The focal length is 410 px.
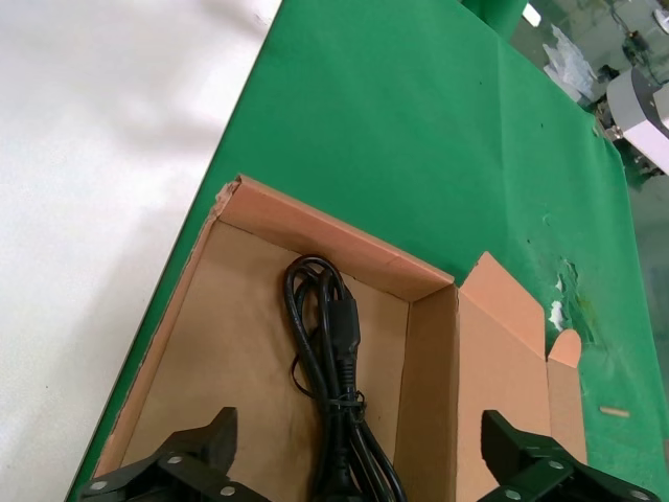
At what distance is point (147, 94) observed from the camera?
280 millimetres

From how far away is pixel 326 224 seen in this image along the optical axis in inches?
10.46

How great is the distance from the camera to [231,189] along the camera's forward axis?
24.1cm

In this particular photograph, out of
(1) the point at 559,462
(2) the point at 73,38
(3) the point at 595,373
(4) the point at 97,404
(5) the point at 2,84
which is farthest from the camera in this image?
(3) the point at 595,373

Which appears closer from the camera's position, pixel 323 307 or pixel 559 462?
pixel 559 462

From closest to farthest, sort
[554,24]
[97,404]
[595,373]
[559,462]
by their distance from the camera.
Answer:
[559,462] < [97,404] < [595,373] < [554,24]

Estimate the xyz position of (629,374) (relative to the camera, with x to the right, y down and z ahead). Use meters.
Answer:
(0.339, 0.140, 0.468)

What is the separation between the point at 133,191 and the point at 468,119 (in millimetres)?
382

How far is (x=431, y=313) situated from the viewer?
313 mm

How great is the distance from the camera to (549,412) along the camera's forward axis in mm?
377

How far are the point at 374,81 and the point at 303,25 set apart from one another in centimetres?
8.6

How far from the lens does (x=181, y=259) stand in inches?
10.03

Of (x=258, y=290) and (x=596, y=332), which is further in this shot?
(x=596, y=332)

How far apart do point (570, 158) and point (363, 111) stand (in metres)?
0.37

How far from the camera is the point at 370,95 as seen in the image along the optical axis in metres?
0.40

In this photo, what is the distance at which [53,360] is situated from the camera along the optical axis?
0.20m

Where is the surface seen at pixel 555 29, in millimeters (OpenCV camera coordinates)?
(1460, -1494, 2701)

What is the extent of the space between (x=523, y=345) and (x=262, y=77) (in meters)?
0.32

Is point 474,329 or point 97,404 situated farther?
point 474,329

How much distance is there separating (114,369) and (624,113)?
2.70 metres

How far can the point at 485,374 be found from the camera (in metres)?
0.30

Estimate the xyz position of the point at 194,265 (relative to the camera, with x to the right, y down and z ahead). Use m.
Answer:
(-0.086, 0.007, 0.248)

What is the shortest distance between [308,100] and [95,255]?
218mm
